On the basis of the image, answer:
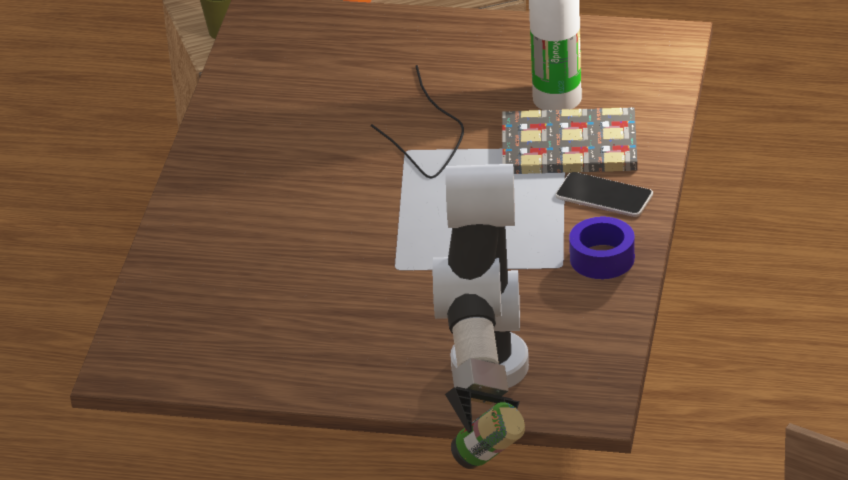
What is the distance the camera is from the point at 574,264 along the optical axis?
5.299m

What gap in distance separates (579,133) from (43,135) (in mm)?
1933

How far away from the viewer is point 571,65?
5.612 metres

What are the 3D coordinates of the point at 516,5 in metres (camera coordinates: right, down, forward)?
(0.192, -0.488, 6.561)

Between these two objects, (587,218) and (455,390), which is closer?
(455,390)

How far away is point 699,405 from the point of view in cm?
629.6

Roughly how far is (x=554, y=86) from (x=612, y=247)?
0.410 metres

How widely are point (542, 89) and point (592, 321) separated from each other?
0.605 meters

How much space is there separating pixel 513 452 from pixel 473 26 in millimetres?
883

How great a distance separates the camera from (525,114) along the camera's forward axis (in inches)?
221.63

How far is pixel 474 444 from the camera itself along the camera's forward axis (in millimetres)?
4800

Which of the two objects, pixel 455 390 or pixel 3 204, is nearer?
pixel 455 390

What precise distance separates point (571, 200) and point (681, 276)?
3.987 feet

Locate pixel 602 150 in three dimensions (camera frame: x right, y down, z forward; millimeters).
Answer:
(313, -157, 5533)

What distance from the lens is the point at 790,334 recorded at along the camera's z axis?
21.171 feet

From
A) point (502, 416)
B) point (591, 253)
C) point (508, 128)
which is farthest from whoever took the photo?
point (508, 128)

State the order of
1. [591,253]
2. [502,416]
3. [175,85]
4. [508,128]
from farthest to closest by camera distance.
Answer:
1. [175,85]
2. [508,128]
3. [591,253]
4. [502,416]

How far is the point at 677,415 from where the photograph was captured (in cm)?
627.6

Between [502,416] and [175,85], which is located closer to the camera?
[502,416]

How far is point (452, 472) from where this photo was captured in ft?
20.274

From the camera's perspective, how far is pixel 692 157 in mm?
6944

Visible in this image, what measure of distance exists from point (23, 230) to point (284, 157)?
4.647 ft

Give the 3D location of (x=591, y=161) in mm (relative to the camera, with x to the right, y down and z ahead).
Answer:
(292, -137, 5509)
